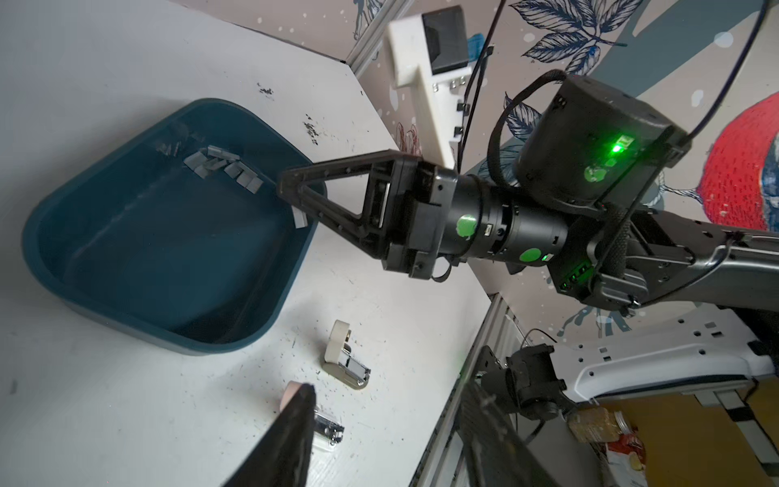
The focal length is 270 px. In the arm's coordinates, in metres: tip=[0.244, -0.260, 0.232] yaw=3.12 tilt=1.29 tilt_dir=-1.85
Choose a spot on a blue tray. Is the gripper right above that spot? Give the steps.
Blue tray: pixel (126, 323)
Going straight down, the gripper lands at: (202, 455)
Offset right in the image ≈ -0.083 m
Offset up in the image ≈ 0.053 m
Image right, in the arm's axes = (cos(yaw), sin(yaw)) = (cos(3.12), sin(3.12)) = (-1.000, 0.022)
Image up, in the arm's axes = (-sin(yaw), cos(yaw)) = (-0.022, -1.000)
Move = offset right * image right + offset up * image up = -0.083 * (-1.000, 0.022) + 0.053 * (-0.022, -1.000) = (0.082, -0.055) m
Goal = tip + move = (0.244, -0.260) + (0.082, -0.055) = (0.326, -0.315) m
Distance to move = sqrt(0.082^2 + (-0.055)^2) = 0.099 m
Lined up (within 0.02 m)? 0.099 >= 0.02, so no
